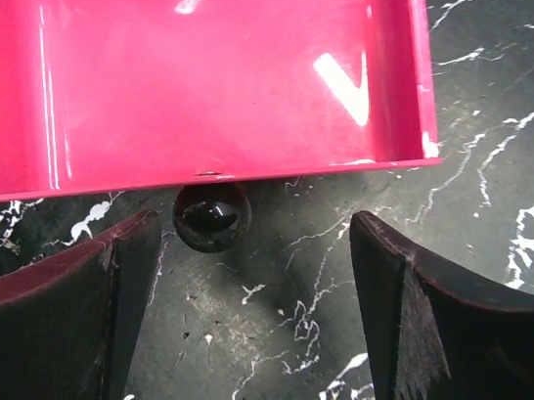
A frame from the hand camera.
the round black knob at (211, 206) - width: 3.3 cm
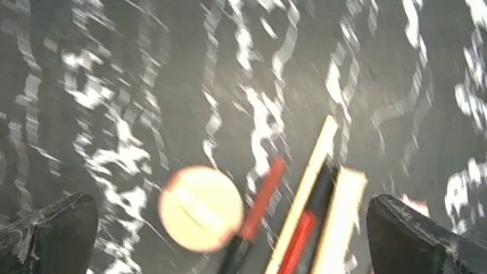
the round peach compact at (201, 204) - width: 5.9 cm
